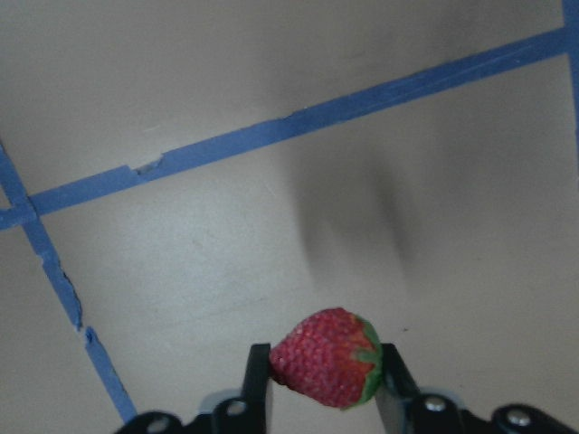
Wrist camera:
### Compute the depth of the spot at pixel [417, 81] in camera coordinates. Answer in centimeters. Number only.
17

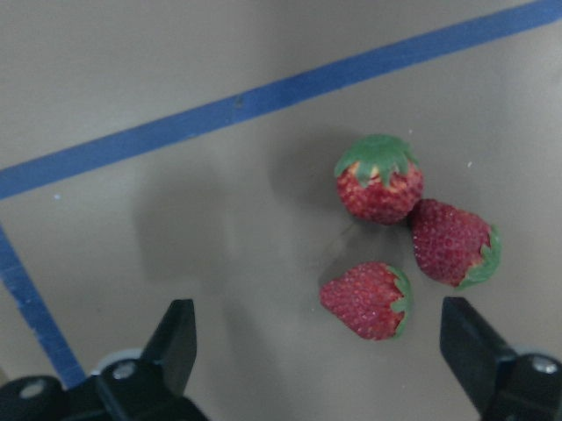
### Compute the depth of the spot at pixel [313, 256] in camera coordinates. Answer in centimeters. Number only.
18

